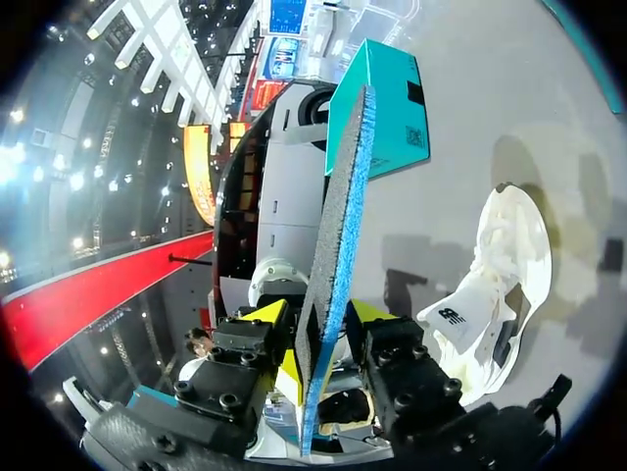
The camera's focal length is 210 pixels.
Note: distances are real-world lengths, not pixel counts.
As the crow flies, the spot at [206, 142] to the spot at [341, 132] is 651 cm.
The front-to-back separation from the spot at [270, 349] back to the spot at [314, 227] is 259 cm.
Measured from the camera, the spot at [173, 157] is 516 cm away.
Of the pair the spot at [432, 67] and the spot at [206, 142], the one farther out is the spot at [206, 142].
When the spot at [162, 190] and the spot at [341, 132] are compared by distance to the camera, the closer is the spot at [341, 132].
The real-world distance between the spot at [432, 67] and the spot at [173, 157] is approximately 700 cm.
